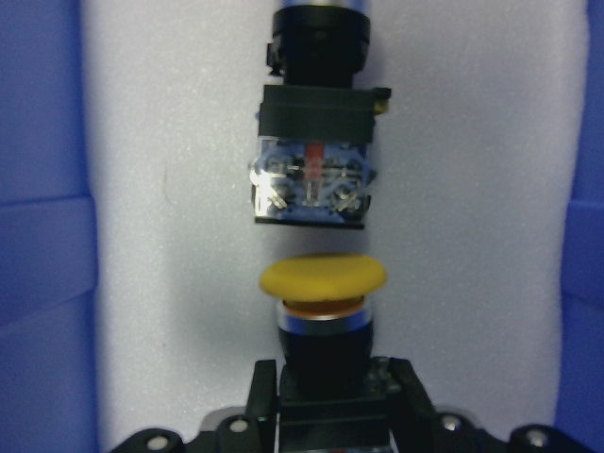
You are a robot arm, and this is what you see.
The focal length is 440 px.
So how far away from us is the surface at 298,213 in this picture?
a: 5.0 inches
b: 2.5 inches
a
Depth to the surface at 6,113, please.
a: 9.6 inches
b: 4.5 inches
b
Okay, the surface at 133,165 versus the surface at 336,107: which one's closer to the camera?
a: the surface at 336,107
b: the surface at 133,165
a
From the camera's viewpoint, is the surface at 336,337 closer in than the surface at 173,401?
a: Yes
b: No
a
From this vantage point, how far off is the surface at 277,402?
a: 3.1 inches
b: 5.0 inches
b
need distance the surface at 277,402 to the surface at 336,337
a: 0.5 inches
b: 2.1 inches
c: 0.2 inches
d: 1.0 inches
d
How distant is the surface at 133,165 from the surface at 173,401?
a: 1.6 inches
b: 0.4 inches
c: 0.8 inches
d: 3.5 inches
d
